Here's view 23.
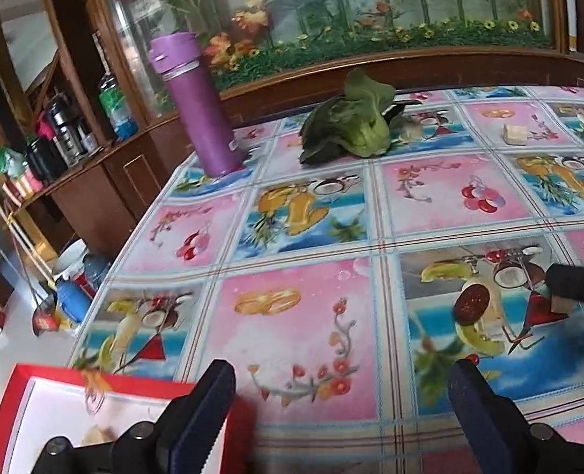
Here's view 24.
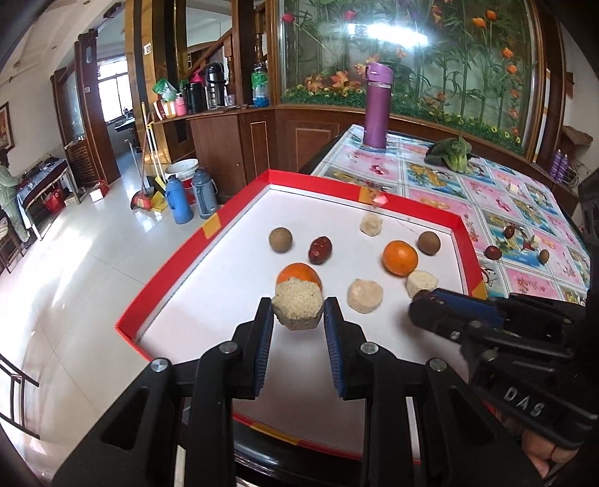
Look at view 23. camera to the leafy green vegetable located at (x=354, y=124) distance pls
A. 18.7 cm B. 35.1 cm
B.
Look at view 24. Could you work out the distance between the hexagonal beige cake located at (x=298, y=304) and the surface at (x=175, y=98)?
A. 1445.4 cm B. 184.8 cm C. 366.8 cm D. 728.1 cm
B.
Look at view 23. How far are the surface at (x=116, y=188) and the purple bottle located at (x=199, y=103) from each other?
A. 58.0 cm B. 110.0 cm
B.
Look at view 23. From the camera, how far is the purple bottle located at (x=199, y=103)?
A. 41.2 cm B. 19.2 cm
A.
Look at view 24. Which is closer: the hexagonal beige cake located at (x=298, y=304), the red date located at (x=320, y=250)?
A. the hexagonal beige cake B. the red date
A.
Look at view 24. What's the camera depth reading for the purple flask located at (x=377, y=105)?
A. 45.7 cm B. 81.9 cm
A.
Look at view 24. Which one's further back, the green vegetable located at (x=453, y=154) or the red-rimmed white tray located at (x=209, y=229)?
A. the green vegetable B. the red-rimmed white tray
A.
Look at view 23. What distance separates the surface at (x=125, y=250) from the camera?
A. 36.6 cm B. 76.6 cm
A.
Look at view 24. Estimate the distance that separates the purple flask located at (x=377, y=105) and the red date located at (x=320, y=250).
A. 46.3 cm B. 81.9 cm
A.
